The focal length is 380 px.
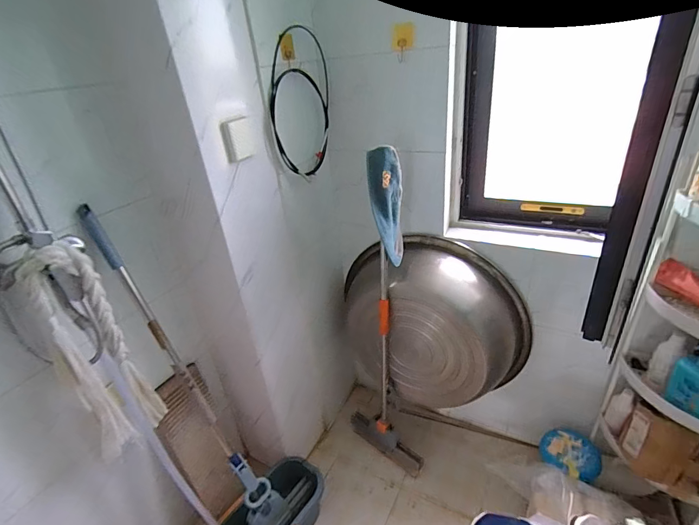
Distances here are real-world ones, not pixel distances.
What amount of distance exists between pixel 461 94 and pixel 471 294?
0.683m

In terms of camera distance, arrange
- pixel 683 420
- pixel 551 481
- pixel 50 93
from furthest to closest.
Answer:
pixel 551 481 → pixel 683 420 → pixel 50 93

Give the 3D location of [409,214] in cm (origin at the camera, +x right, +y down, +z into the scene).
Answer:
(22.9, -18.3, 143.8)

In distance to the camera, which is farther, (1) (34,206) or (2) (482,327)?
(2) (482,327)

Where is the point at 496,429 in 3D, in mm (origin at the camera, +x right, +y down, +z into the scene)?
(671, 763, 1717)

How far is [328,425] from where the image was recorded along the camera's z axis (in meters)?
1.826

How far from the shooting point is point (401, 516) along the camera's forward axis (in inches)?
57.67

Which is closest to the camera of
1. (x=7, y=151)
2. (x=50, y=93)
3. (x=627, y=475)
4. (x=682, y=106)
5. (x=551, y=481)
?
(x=682, y=106)

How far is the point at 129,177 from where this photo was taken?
3.735 ft

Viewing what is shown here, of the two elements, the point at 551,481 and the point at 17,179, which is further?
the point at 551,481

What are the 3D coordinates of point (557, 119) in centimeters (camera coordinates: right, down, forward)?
(68.7, -47.2, 124.4)

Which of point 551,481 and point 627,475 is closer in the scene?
point 551,481

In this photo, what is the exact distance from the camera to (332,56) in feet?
4.213

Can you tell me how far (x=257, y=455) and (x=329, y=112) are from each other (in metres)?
1.407

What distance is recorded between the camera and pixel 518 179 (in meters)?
1.362

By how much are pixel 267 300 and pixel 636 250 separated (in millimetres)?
1028

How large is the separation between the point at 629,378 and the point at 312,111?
4.495 ft

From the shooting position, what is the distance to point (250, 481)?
1.305 metres

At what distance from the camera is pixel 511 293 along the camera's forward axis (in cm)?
137.8

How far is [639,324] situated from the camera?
3.878 ft

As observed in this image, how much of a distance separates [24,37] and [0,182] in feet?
1.151

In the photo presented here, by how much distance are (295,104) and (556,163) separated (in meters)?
0.903

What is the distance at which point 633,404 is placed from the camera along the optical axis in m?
1.235
